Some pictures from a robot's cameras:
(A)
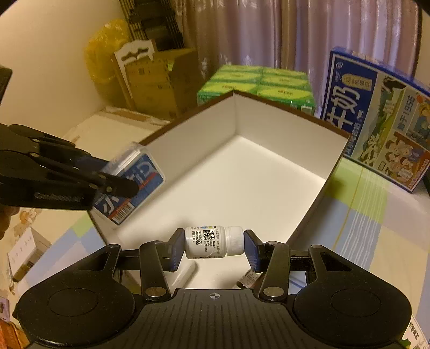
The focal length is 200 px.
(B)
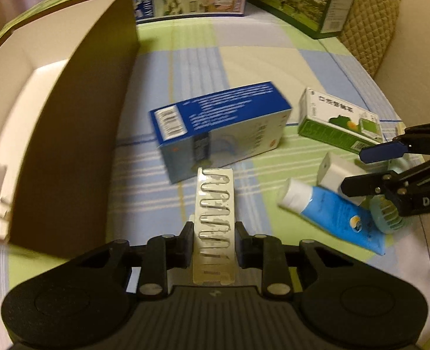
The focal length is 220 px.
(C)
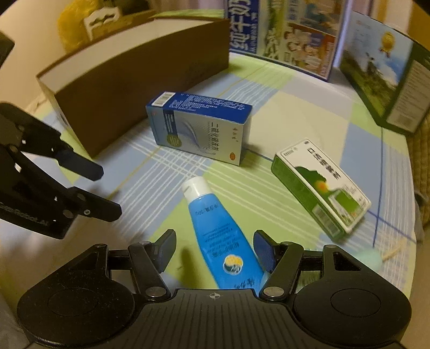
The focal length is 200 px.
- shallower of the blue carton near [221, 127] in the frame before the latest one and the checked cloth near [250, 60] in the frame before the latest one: blue carton
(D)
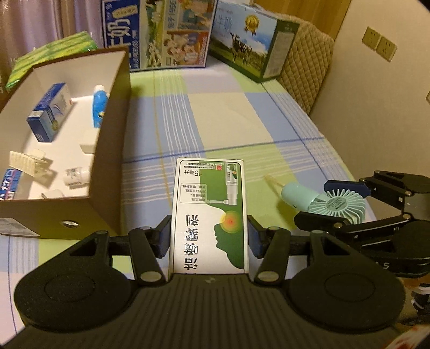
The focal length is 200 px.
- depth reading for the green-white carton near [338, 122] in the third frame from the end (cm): 21.8
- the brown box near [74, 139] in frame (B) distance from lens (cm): 13.3
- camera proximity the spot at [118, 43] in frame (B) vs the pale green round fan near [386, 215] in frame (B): pale green round fan near [386, 215] in frame (B)
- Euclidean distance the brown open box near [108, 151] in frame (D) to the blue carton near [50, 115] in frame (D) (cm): 21.4
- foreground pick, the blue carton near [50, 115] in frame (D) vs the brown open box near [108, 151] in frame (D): brown open box
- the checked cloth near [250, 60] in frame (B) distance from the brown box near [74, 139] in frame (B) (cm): 27.6
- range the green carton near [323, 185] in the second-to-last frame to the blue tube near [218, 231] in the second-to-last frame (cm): 11.7
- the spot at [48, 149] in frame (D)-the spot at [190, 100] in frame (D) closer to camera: spot at [48, 149] in frame (D)
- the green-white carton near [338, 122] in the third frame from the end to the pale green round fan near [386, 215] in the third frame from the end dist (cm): 11.8
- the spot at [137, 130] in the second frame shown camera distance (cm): 23.5
